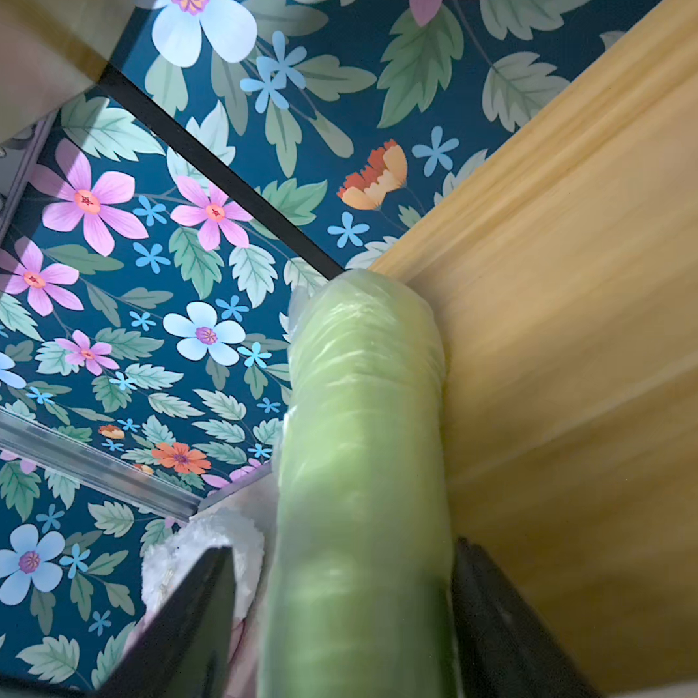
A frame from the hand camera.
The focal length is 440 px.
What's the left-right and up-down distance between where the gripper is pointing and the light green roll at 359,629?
0.5 cm right; 0.1 cm down

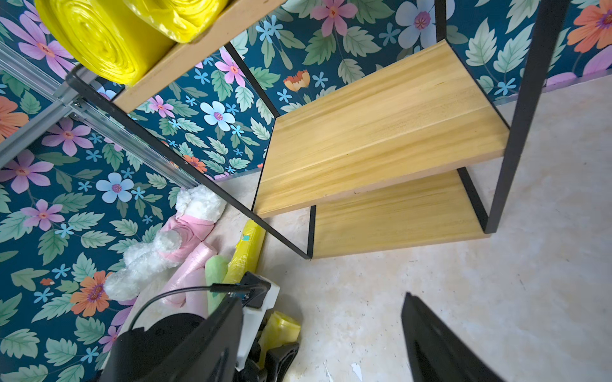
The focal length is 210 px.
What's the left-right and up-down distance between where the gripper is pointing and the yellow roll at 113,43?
13.1 cm left; 10.3 cm up

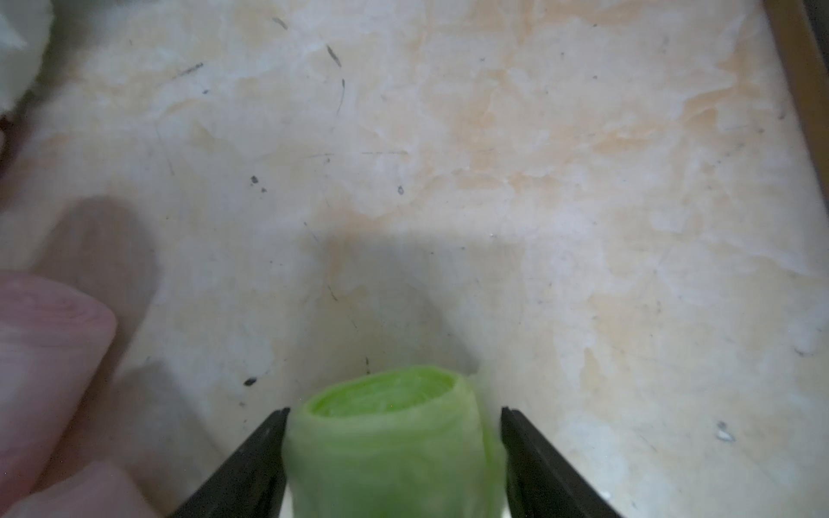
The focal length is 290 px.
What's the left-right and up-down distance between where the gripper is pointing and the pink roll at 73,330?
11.1 cm left; 2.4 cm up

